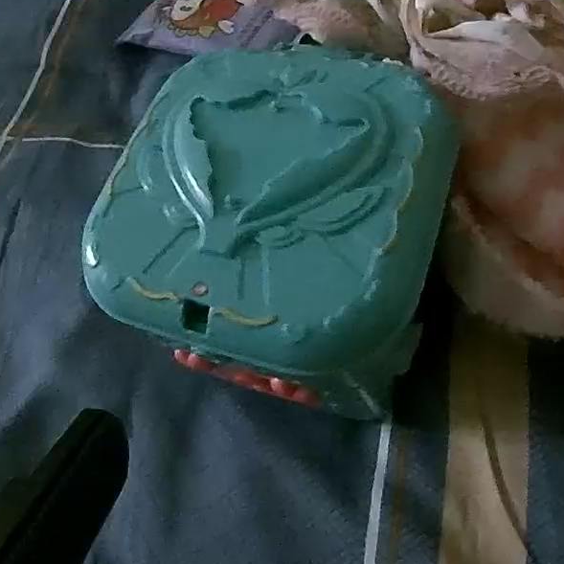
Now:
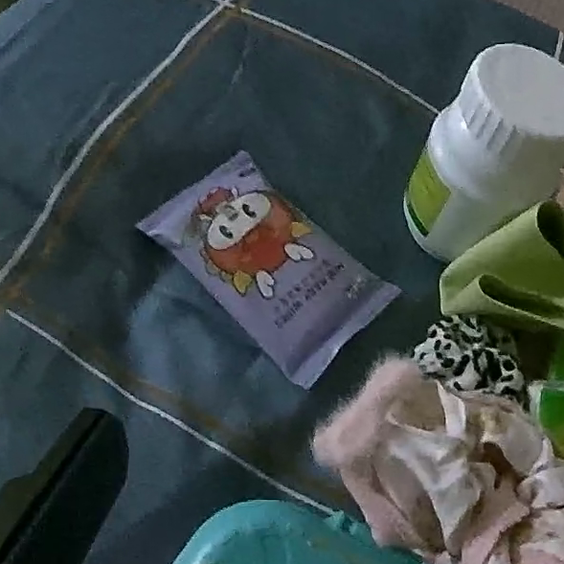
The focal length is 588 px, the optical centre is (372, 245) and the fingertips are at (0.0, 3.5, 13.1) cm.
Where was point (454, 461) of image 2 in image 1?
out of view
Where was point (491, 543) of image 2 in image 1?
out of view
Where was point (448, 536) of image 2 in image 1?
[372, 1]
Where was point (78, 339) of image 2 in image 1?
[84, 132]
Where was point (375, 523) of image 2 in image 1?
[312, 26]
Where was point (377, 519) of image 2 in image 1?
[312, 21]
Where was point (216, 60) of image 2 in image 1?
out of view
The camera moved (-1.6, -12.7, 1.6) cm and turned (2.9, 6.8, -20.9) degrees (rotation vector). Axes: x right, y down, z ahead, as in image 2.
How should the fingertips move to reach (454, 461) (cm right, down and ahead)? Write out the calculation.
Same point in image 1: out of view, so can't triangulate
Estimated depth ≈ 14.1 cm
Right of the camera ≈ 2.1 cm
Down from the camera ≈ 5.5 cm
Offset = (right, down, depth) - fingertips = (2.1, 5.5, 14.1) - (0.0, 3.5, 13.1) = (2.1, 2.0, 1.0) cm
Would closing now pinch that exact spot? no
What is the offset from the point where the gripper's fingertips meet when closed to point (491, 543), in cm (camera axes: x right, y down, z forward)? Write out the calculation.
Same point in image 1: out of view, so can't triangulate
Estimated depth ≈ 13.1 cm
Right of the camera ≈ 3.0 cm
Down from the camera ≈ 7.4 cm
Offset = (right, down, depth) - fingertips = (3.0, 7.4, 13.1) - (0.0, 3.5, 13.1) = (3.0, 3.9, 0.0) cm
Would closing now pinch that exact spot? no
